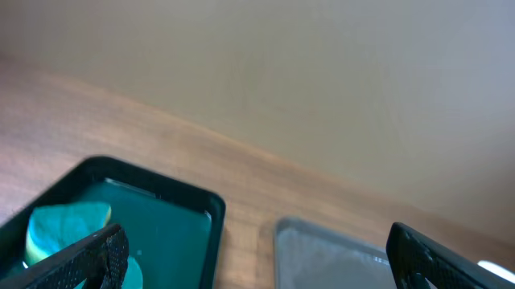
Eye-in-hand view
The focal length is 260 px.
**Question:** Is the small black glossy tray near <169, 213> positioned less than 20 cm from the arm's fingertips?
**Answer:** no

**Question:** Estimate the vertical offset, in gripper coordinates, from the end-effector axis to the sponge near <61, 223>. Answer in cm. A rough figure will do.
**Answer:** down by 10 cm

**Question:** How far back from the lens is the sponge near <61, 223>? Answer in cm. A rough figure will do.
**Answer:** 24 cm

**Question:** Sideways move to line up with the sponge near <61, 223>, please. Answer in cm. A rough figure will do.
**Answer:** left by 18 cm

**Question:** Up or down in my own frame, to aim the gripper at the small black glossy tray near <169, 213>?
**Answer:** down

